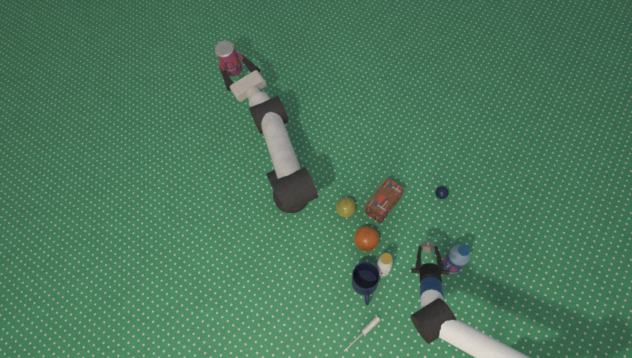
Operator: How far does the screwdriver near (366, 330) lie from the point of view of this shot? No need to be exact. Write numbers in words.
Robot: One hundred nineteen centimetres
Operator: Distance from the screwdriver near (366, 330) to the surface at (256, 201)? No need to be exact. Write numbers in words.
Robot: Fifty-five centimetres
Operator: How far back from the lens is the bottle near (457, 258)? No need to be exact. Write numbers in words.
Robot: One hundred fifteen centimetres
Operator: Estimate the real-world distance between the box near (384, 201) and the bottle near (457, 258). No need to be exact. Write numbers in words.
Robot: Twenty-eight centimetres
